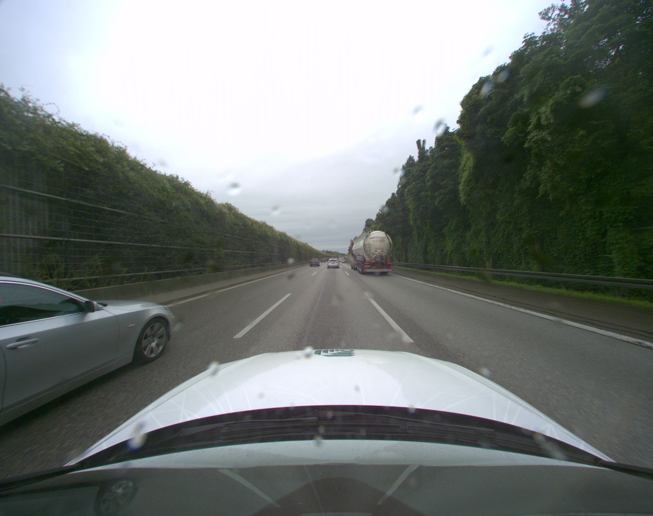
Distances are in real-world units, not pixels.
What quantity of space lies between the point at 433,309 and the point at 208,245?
11.3 meters

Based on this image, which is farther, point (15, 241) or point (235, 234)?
point (235, 234)

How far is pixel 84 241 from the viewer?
21.7 ft

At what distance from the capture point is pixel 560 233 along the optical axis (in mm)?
11918

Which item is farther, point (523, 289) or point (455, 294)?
point (523, 289)

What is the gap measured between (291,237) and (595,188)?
3163 cm

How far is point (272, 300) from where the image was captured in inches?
344

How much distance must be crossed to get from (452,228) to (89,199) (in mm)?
22571

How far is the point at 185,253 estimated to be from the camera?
11121 millimetres

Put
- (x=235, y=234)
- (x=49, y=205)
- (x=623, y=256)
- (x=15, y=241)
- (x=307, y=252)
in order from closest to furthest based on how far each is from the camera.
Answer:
(x=15, y=241)
(x=49, y=205)
(x=623, y=256)
(x=235, y=234)
(x=307, y=252)

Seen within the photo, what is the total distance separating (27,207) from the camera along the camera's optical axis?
18.6ft

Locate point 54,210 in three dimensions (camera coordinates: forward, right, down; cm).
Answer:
(624, -707, -116)

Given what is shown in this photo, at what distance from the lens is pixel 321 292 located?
10.8m

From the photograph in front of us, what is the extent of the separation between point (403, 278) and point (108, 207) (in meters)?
15.6

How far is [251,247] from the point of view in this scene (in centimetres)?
1989

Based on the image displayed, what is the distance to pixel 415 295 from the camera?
384 inches

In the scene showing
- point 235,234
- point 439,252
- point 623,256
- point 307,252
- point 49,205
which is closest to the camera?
point 49,205

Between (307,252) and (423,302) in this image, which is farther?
(307,252)

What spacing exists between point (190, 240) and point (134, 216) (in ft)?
10.3

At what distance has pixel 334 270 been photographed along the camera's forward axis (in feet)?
100

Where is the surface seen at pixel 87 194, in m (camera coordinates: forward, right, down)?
(6.87, -6.86, -1.73)

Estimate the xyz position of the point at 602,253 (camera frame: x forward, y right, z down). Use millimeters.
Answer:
(10482, 11638, -117)

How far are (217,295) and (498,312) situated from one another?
9974mm
